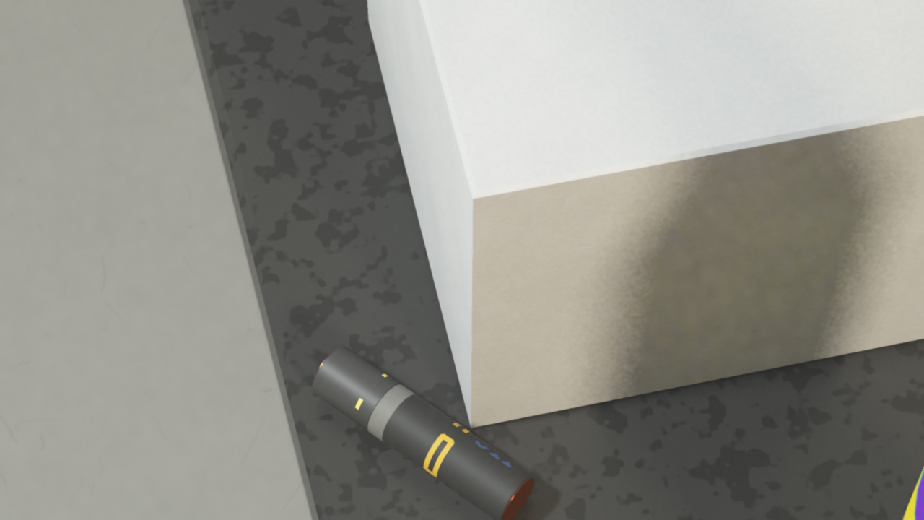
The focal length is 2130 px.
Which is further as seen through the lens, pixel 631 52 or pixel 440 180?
pixel 440 180

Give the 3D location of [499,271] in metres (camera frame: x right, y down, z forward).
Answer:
(0.006, 0.002, 0.349)

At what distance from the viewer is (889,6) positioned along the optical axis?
348 mm

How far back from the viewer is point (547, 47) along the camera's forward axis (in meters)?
0.34

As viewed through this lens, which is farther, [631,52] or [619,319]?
[619,319]

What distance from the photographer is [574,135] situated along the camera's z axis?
33.4 cm

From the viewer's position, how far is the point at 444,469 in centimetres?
38.1

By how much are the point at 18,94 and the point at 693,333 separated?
970 mm

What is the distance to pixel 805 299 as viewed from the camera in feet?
1.25

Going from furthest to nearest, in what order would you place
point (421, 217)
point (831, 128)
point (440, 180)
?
point (421, 217) → point (440, 180) → point (831, 128)

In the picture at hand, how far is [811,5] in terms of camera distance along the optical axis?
1.141 feet

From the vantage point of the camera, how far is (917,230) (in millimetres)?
368

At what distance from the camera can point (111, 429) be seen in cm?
117.2

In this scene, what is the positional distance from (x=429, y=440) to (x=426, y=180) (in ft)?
0.16

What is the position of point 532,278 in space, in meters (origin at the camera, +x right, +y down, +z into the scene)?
(0.012, 0.003, 0.353)

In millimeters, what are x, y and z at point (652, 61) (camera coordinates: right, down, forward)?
(31, -32, 342)

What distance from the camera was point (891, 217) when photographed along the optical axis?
362mm

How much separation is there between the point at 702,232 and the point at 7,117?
986mm

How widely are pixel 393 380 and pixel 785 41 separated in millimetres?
98

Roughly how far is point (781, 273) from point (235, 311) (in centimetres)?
86.2

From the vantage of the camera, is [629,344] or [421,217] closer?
[629,344]

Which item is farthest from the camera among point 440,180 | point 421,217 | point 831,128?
point 421,217

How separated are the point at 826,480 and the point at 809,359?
2.5 centimetres
